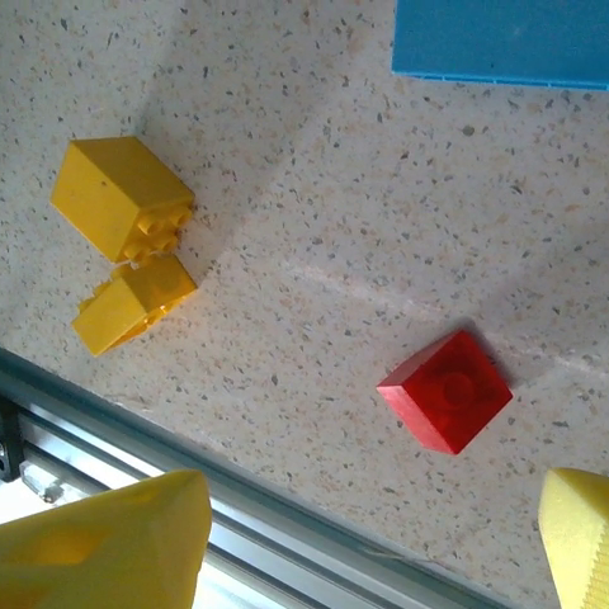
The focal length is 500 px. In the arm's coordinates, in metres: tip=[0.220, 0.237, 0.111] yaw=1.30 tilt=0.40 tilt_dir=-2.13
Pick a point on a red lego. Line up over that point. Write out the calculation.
Red lego: at (447, 391)
Going straight down, the gripper lands at: (477, 314)
Offset right in the picture ≈ -0.005 m
Offset up in the picture ≈ -0.023 m
Picture right, in the arm's axes = (cos(yaw), sin(yaw)) = (cos(1.30), sin(1.30)) = (0.267, 0.964)
Picture up, in the arm's axes = (-sin(yaw), cos(yaw)) = (-0.964, 0.267)
Move = offset right * picture right + offset up * picture up = -0.005 * (0.267, 0.964) + (-0.023) * (-0.964, 0.267) = (0.021, -0.011) m
Target = tip + move = (0.220, 0.237) + (0.021, -0.011) = (0.241, 0.226) m
Distance to move = sqrt(0.021^2 + (-0.011)^2) = 0.024 m
Already lined up (within 0.02 m)? 0.024 >= 0.02, so no
